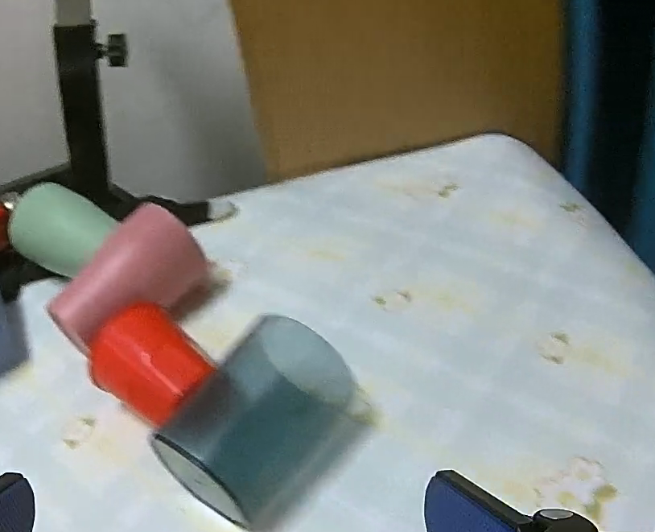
> What depth does the camera see the translucent teal cup at (258, 422) at, in centimeters? No need to be exact. Answer 'None' if you can't see it.
Depth: 27 cm.
> Quick one: depth of the pink cup, in centimeters? No need to be exact. Answer 'None' if you can't see it.
The depth is 38 cm.
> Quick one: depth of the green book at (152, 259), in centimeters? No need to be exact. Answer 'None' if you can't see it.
None
> Give me the depth of the surface at (365, 373). Use centimeters. No need to be exact.
Somewhere near 36 cm.
> Give the pixel coordinates of a floral tablecloth. Answer 'None' if you can't see it.
(459, 297)
